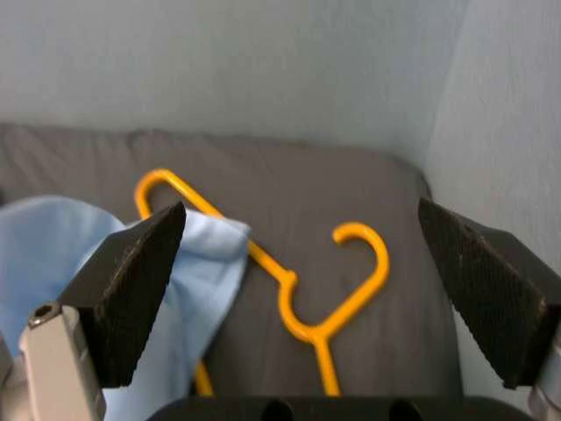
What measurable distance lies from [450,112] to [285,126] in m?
0.209

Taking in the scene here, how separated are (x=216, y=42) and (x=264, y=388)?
315 mm

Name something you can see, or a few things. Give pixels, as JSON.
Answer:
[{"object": "shirt", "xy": [80, 263]}, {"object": "orange hanger", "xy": [286, 278]}]

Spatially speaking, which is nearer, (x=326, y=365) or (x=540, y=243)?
(x=540, y=243)

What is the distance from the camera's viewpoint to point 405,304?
297mm

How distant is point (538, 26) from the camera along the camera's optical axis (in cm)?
18.8

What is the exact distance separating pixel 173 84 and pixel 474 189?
1.280 feet

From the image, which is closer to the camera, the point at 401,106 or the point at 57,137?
the point at 401,106

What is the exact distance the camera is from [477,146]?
0.252 meters

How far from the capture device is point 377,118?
0.375 metres

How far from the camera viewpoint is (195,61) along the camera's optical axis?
39.1 centimetres

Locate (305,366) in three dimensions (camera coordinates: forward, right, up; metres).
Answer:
(0.290, 0.027, -0.117)

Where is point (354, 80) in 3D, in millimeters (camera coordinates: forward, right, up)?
(354, 94, 123)

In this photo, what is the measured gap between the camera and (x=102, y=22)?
389 mm

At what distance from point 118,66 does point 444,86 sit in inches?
17.33

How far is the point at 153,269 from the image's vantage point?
9.7 centimetres

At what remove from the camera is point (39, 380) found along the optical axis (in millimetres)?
59

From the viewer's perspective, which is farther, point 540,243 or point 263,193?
point 263,193
